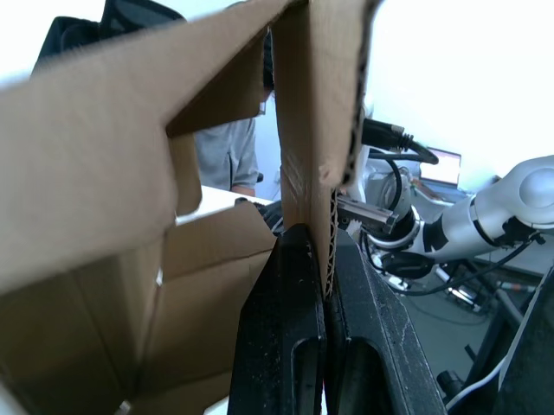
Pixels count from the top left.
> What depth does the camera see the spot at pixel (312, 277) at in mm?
68 millimetres
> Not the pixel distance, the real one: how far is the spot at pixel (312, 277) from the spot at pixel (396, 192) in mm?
294 millimetres
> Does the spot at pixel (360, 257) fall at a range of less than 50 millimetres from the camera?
Nope
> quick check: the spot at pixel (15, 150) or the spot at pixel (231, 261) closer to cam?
The spot at pixel (15, 150)
